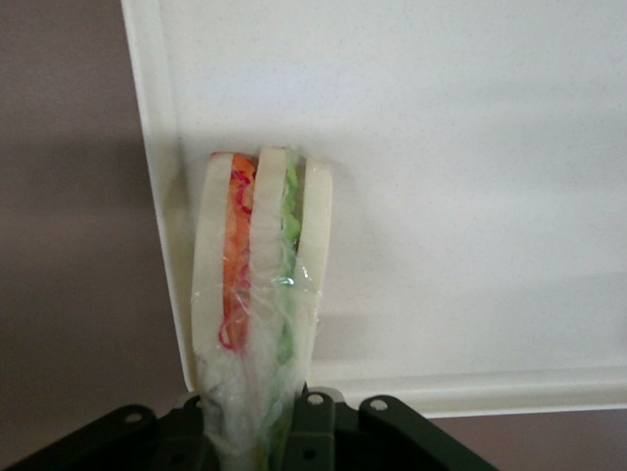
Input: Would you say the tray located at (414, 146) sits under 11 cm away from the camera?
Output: no
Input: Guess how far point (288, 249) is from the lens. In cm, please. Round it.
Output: about 14 cm
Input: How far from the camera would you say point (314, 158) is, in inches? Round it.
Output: about 7 in
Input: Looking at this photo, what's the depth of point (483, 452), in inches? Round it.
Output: about 9 in
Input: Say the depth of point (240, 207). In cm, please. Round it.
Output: about 15 cm
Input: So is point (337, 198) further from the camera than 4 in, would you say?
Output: yes
